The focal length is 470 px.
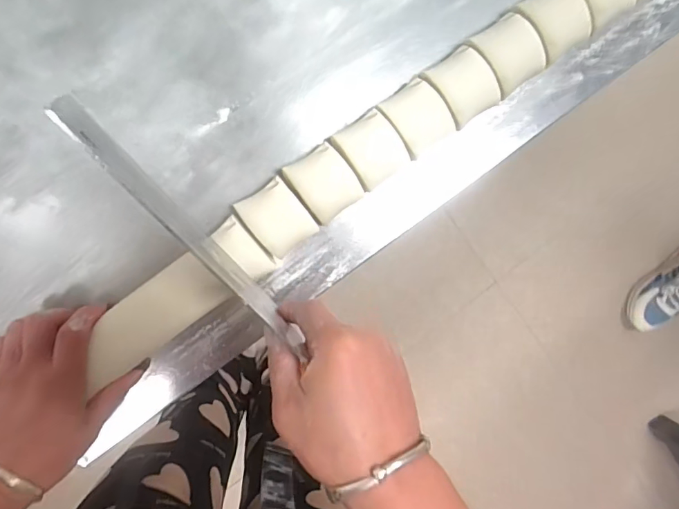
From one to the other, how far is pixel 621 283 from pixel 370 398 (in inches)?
46.66

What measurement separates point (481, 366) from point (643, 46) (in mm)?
947

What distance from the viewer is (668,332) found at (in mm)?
1225

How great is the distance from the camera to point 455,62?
375 mm

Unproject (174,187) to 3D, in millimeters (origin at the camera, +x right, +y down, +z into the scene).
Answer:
(-134, -55, 386)

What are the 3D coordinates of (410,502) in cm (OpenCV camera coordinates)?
(3.6, 12.6, 24.1)

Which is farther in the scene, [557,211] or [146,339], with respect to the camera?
[557,211]

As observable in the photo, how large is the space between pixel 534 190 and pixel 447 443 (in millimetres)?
682

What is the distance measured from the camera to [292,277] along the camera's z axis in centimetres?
40.6

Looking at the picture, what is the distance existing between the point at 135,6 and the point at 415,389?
1085mm

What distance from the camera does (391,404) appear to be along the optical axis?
0.257 m

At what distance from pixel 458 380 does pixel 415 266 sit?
321 mm

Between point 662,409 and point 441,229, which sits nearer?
point 441,229

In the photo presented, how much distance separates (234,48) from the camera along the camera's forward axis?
37.8 cm

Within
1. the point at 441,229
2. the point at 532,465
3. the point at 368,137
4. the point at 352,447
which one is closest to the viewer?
the point at 352,447

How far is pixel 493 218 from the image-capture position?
117.4 centimetres

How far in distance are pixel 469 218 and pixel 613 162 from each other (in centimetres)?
43.1

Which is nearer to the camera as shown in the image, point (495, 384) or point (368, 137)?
point (368, 137)

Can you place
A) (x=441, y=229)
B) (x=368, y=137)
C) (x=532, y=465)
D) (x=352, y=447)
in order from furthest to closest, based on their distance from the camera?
(x=532, y=465), (x=441, y=229), (x=368, y=137), (x=352, y=447)

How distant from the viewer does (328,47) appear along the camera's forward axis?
38.9 cm

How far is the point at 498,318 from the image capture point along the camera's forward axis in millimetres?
1217

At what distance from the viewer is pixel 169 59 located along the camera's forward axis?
37.3cm

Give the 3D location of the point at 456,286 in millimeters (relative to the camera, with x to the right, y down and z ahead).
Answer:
(296, 81, 1199)
